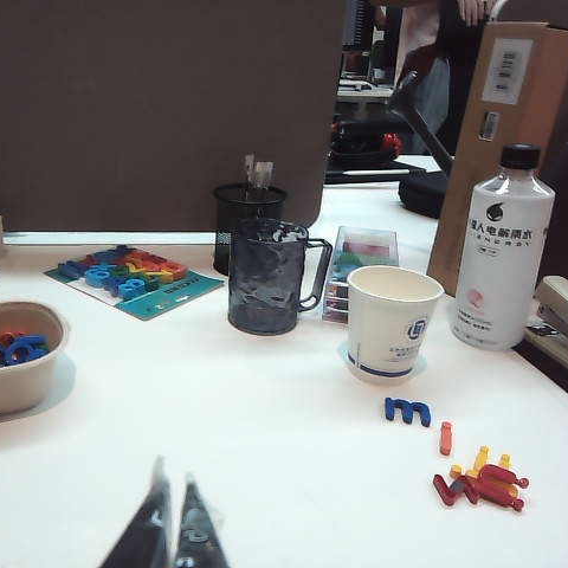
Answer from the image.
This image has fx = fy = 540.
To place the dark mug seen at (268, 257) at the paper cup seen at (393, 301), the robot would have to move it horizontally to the right in the image.
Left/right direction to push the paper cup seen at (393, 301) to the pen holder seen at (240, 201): left.
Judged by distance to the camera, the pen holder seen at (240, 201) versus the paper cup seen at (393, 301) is farther.
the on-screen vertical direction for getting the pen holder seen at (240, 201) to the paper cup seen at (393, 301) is down
